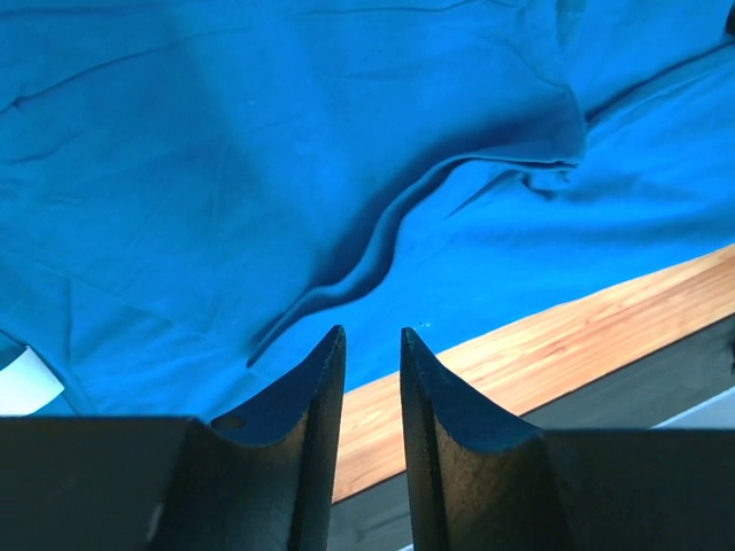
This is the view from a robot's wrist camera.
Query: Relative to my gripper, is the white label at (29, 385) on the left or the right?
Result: left
